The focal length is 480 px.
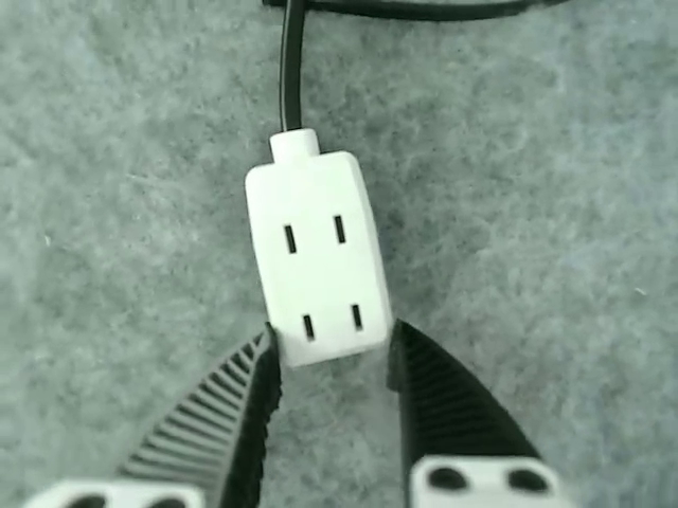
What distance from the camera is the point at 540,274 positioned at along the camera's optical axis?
146 millimetres

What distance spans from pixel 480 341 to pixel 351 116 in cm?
7.6

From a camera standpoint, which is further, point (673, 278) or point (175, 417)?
point (673, 278)

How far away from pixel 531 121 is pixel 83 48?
0.400 ft

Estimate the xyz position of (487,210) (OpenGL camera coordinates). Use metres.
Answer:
(0.044, 0.013, -0.141)

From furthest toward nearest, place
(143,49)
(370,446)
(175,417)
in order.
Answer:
(370,446), (143,49), (175,417)

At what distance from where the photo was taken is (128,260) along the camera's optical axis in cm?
12.7

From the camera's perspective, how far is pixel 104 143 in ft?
0.401

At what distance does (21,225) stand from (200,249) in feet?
0.145

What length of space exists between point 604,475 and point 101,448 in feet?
0.510

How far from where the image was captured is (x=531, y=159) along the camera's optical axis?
0.463 feet

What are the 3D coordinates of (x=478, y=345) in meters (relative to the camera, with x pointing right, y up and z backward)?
(0.043, -0.028, -0.145)

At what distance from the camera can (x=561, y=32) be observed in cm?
13.9

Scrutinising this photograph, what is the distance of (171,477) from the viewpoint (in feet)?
0.252

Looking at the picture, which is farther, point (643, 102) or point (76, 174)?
point (643, 102)

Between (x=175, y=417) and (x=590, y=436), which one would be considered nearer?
(x=175, y=417)

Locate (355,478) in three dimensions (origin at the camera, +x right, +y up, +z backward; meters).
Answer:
(0.006, -0.067, -0.143)

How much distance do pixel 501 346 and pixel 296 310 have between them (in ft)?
0.230

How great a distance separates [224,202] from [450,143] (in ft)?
0.216

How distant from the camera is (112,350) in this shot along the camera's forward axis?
0.422 feet

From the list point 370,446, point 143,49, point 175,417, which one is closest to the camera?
point 175,417

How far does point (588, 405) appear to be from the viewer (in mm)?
153

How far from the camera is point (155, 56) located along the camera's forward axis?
0.400ft
